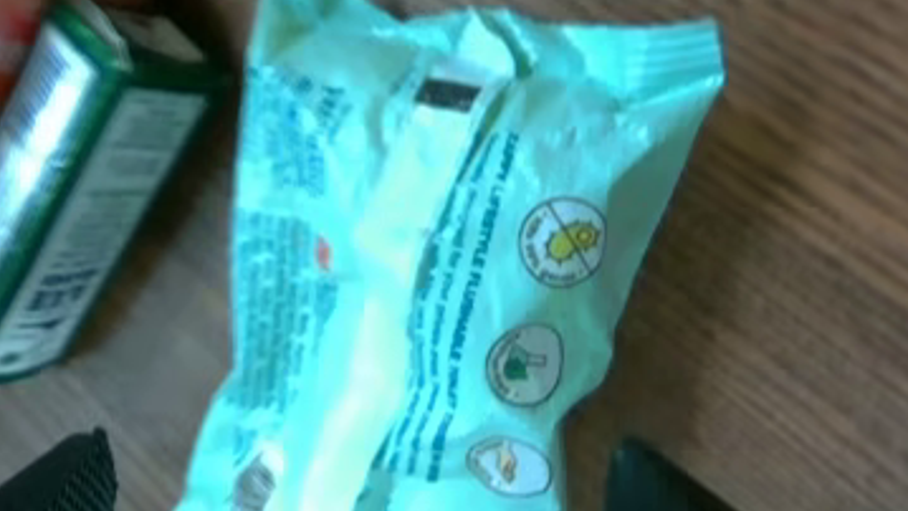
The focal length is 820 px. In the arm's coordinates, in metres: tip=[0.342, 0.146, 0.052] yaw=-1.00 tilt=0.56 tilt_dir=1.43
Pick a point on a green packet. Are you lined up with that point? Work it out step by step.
Green packet: pixel (469, 137)
Going straight down, the gripper lands at: (445, 396)
Gap right in the picture: about 0.002 m
Gap up in the picture: about 0.038 m
Picture right, in the arm's axes = (cos(yaw), sin(yaw)) = (cos(-1.00), sin(-1.00)) = (0.540, -0.841)
Picture up, in the arm's axes = (-sin(yaw), cos(yaw)) = (0.841, 0.540)
Move = gap right * picture right + gap up * picture up = 0.002 * (0.540, -0.841) + 0.038 * (0.841, 0.540) = (0.033, 0.019) m
Goal = tip + move = (0.342, 0.146) + (0.033, 0.019) = (0.375, 0.165) m
Length of the move = sqrt(0.033^2 + 0.019^2) = 0.038 m
Lined up (within 0.02 m)? 0.038 >= 0.02, so no
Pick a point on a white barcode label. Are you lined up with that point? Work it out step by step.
White barcode label: pixel (29, 147)
Going straight down, the gripper lands at: (445, 396)
Gap right in the picture: about -0.090 m
Gap up in the picture: about 0.035 m
Picture right, in the arm's axes = (cos(yaw), sin(yaw)) = (cos(-1.00), sin(-1.00)) = (0.540, -0.841)
Picture up, in the arm's axes = (-sin(yaw), cos(yaw)) = (0.841, 0.540)
Move = gap right * picture right + gap up * picture up = -0.090 * (0.540, -0.841) + 0.035 * (0.841, 0.540) = (-0.019, 0.095) m
Goal = tip + move = (0.342, 0.146) + (-0.019, 0.095) = (0.323, 0.241) m
Length of the move = sqrt((-0.019)^2 + 0.095^2) = 0.097 m
Lined up (within 0.02 m)? 0.097 >= 0.02, so no
